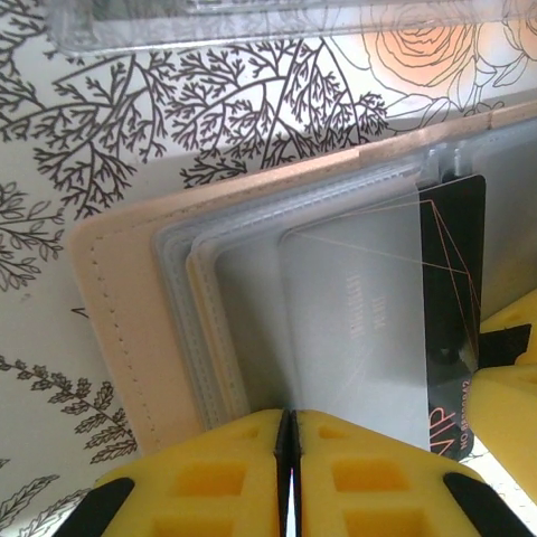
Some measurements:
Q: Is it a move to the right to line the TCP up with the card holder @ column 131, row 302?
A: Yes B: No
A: B
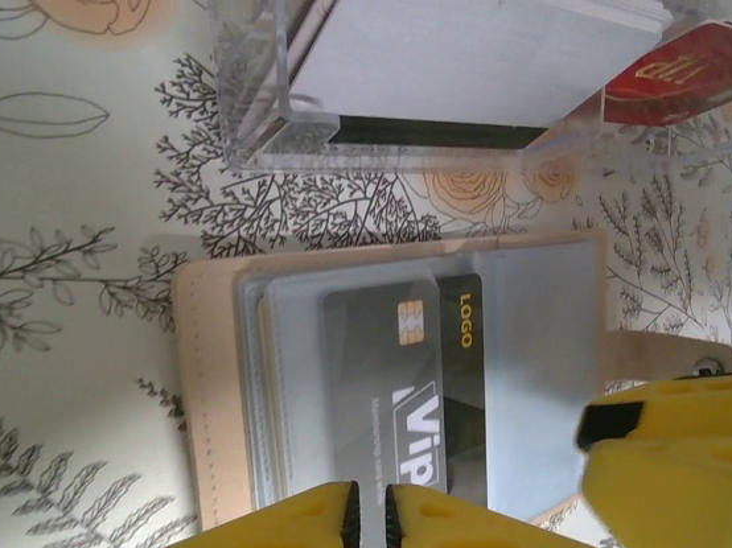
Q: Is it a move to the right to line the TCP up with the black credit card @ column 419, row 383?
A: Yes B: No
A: A
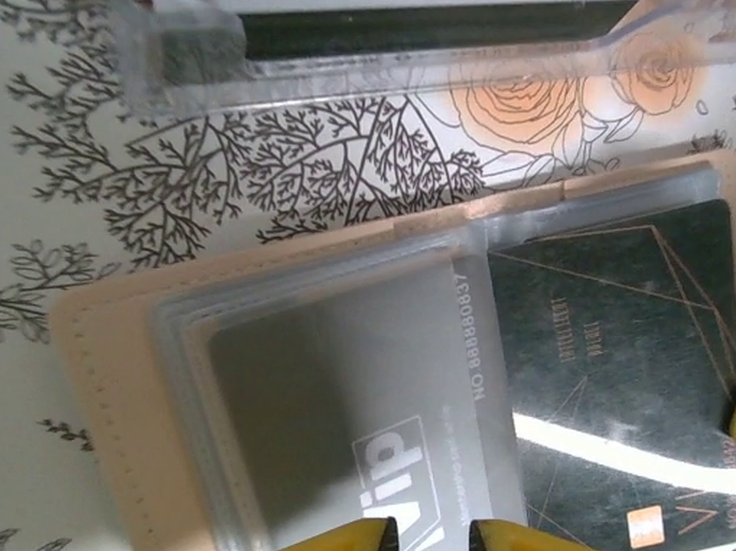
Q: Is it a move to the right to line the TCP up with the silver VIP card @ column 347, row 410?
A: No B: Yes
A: A
